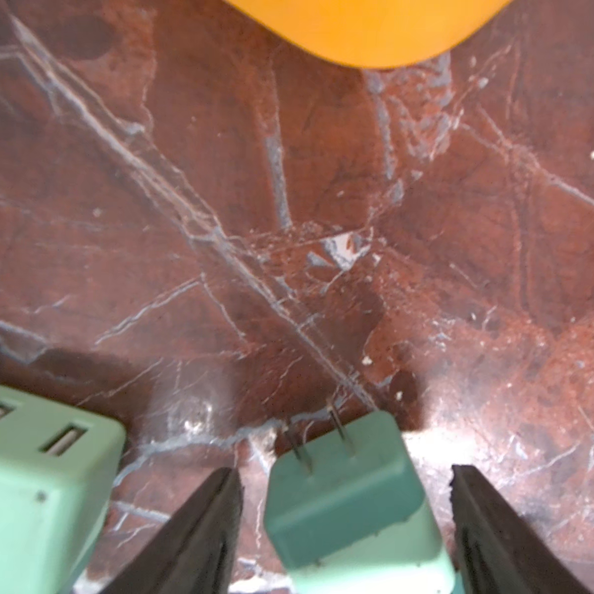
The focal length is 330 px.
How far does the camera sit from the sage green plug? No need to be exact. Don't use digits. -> eight centimetres
